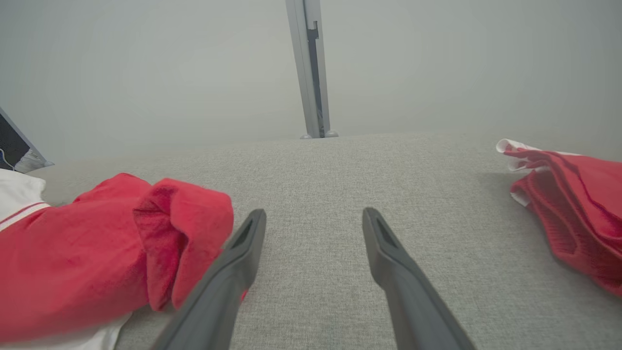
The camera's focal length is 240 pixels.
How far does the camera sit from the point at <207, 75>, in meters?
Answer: 0.616 meters.
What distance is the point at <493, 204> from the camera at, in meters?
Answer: 0.218 meters.
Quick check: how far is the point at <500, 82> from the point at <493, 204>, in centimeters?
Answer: 52.1 centimeters.
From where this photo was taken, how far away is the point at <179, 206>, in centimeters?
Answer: 13.6 centimeters.
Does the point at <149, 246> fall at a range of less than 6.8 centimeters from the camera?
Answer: No.
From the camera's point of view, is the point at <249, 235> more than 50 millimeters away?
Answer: Yes.
